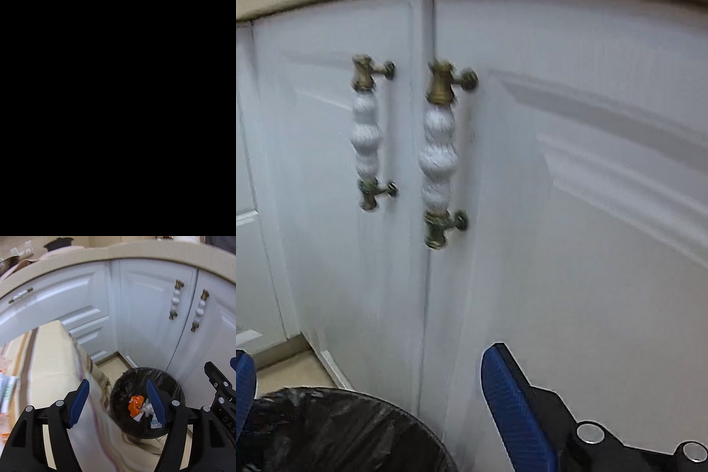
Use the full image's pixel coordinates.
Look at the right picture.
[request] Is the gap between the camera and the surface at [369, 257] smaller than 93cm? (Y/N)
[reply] Y.
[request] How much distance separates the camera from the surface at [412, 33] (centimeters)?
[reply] Around 23.6cm.
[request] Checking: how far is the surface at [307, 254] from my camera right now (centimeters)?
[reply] Around 56.7cm.
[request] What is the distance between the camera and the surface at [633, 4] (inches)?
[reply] Around 5.4in.
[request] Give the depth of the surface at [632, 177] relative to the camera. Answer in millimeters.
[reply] Around 173mm.
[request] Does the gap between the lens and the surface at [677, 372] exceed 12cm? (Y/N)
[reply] Y.
